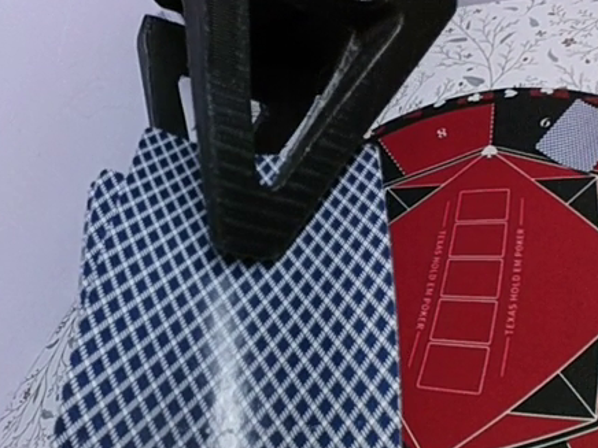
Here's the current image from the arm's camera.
Operator: Does the surface at 458,14 lie farther from the camera than the surface at 24,421?
Robot: Yes.
Operator: Which of the surface at 155,193 or the surface at 114,355 is the shorter distance from the camera?
Robot: surface at 114,355
Operator: Which one is closer to the lens, the surface at 438,14 or the surface at 115,374, in this image?
Robot: surface at 115,374
Operator: How far back from the lens is the surface at 140,361 in millimeters? Number only.
Robot: 76
Operator: Calculate the distance from the surface at 24,421 to the surface at 140,361. Give it in millimeters. Number only.
Robot: 530
Operator: Can you measure the surface at 155,193 to the surface at 458,14 in millimeters? Number only.
Robot: 673
Operator: Determine the distance from the surface at 114,355 to the surface at 438,14. Give it in millimeters. Number only.
Robot: 102
